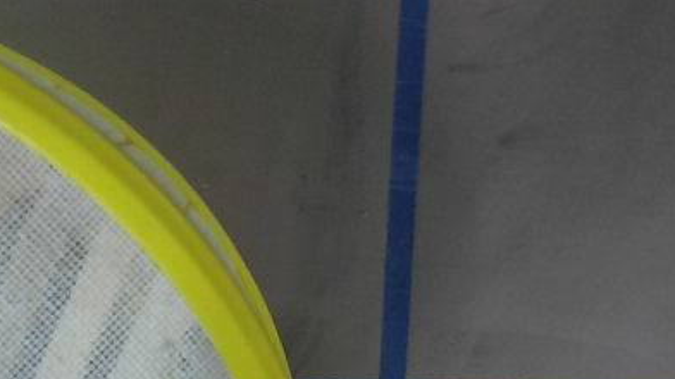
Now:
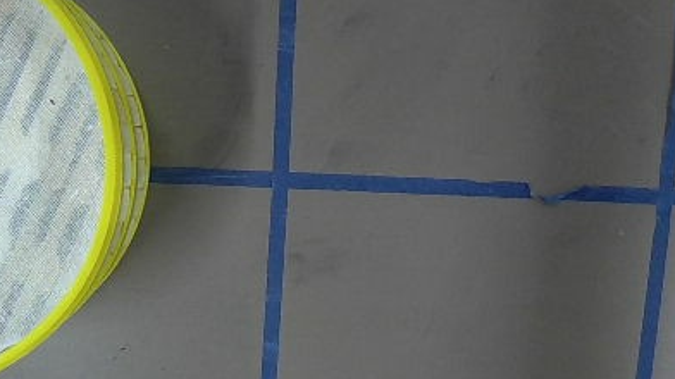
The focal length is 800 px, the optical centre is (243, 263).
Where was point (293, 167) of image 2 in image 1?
[412, 375]
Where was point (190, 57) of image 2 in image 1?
[245, 203]
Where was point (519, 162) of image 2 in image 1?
out of view
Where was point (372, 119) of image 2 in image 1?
[540, 296]
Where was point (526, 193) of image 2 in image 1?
out of view
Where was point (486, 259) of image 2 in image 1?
out of view
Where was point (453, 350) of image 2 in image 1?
out of view
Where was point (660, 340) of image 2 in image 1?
out of view
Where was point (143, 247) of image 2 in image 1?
out of view
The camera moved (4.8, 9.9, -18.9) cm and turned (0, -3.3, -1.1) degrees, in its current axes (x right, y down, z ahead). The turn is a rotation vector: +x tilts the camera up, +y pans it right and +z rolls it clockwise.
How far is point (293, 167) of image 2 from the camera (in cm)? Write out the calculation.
Same point in image 1: (412, 375)
Lens distortion: small
Without the rotation = (412, 375) rotated by (0, 3.3, 1.1) degrees = (459, 380)
Shift in y = 380 - 167 = 213 px
Pixels from centre = 380 - 263 = 117 px
Depth = (focal length * move down - pixels from centre * move ahead) / shift = (800 * 9.9 - 117 * (-18.9)) / 213 = (7920 - (-2211.3)) / 213 = 10131.3 / 213 = 47.6 cm
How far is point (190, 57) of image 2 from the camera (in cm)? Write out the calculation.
Same point in image 1: (245, 203)
Lens distortion: small
Without the rotation = (245, 203) rotated by (0, 3.3, 1.1) degrees = (292, 203)
Shift in y = 203 - 57 = 146 px
Pixels from centre = 203 - 263 = -60 px
Depth = (focal length * move down - pixels from centre * move ahead) / shift = (800 * 9.9 - (-60) * (-18.9)) / 146 = (7920 - 1134) / 146 = 6786 / 146 = 46.5 cm
